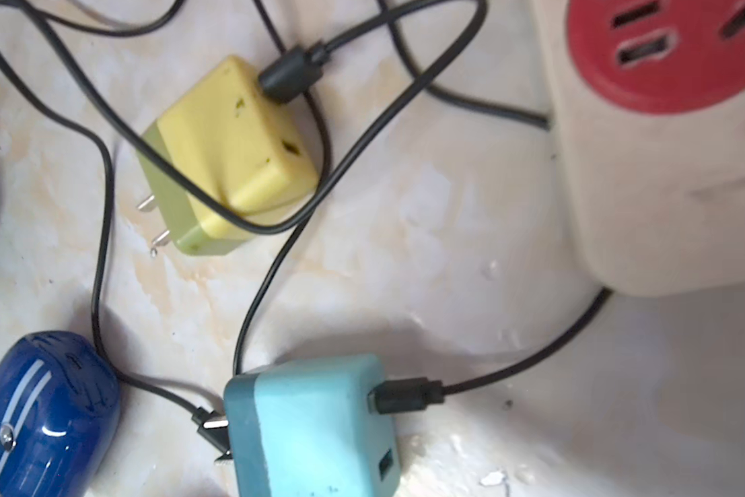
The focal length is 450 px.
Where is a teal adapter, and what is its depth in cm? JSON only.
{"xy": [313, 440], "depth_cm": 12.7}
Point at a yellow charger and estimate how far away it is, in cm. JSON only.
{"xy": [229, 137], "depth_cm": 13.1}
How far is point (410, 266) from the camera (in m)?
0.138
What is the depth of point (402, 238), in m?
0.138
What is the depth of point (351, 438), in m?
0.122
